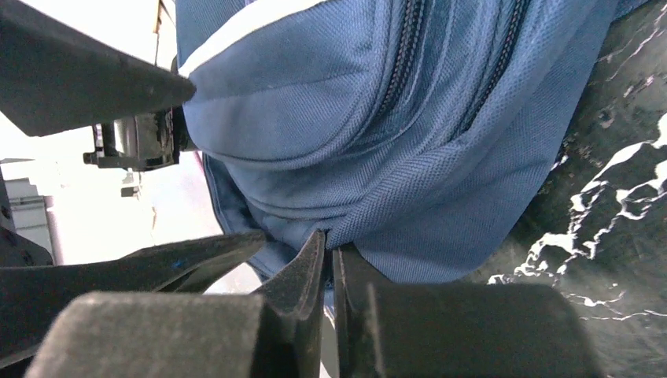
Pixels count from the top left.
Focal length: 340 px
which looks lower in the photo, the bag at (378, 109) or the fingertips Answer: the fingertips
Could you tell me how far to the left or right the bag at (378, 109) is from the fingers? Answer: right 2.3cm
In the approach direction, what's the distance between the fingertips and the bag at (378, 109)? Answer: approx. 1.3cm
